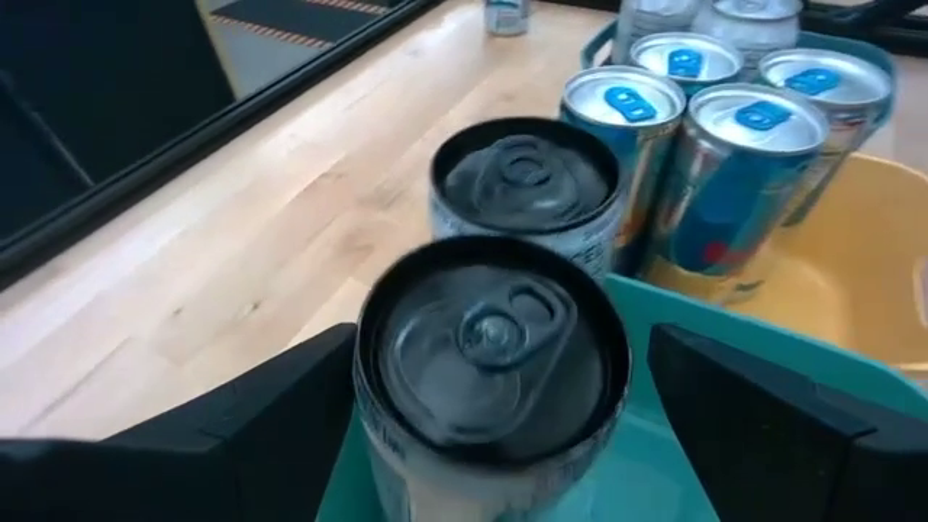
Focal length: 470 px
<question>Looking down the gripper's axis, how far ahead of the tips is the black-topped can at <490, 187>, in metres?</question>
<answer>0.038 m</answer>
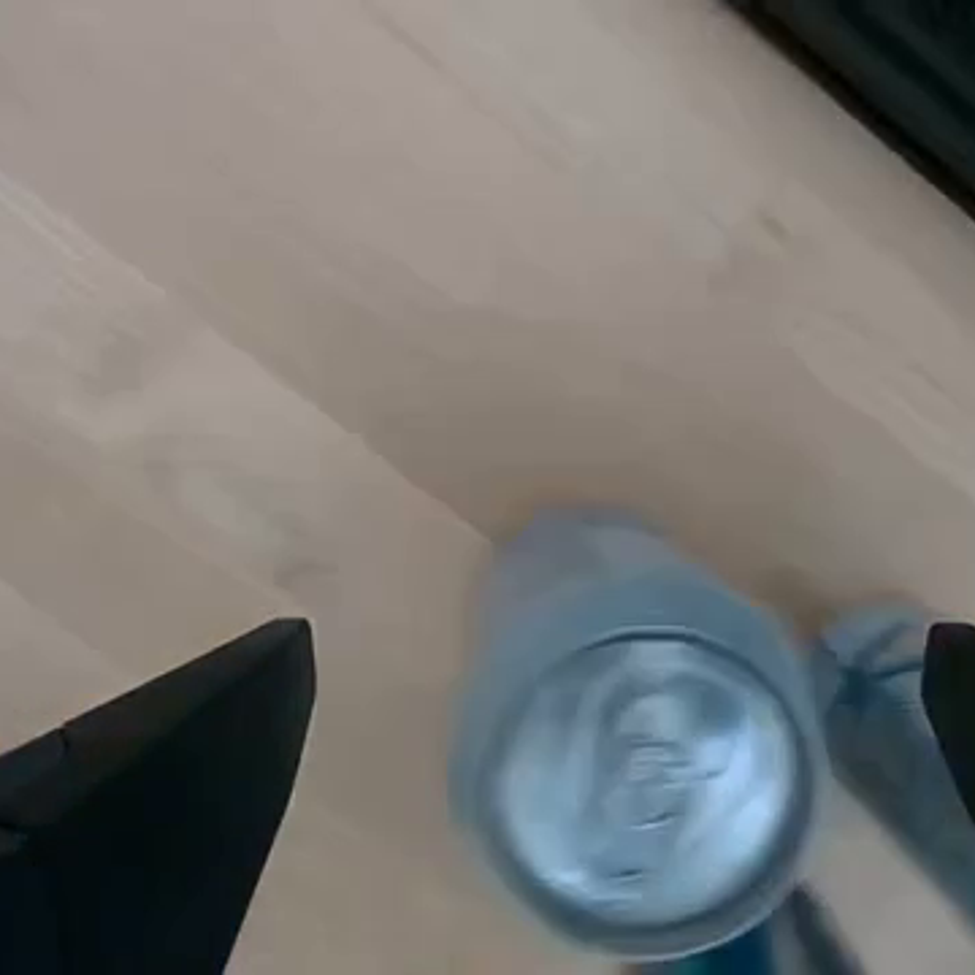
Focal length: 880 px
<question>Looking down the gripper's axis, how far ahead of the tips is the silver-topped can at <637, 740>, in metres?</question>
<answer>0.019 m</answer>
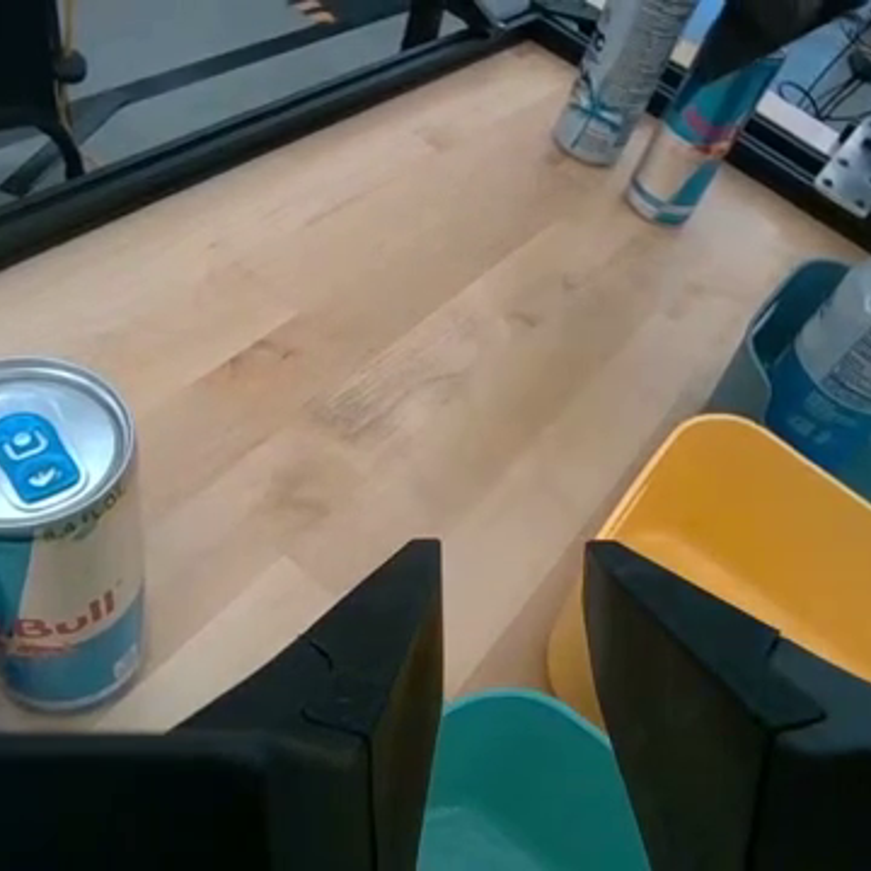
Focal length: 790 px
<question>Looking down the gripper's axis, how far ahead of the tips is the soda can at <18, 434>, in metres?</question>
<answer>0.084 m</answer>
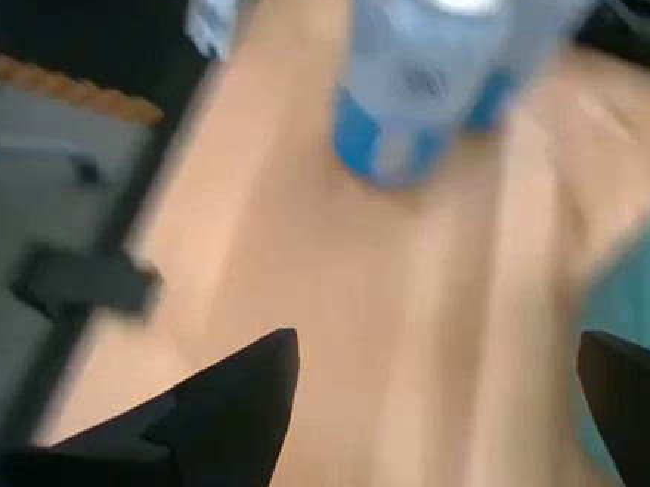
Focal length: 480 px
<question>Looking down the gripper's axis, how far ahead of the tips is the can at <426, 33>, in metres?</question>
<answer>0.100 m</answer>
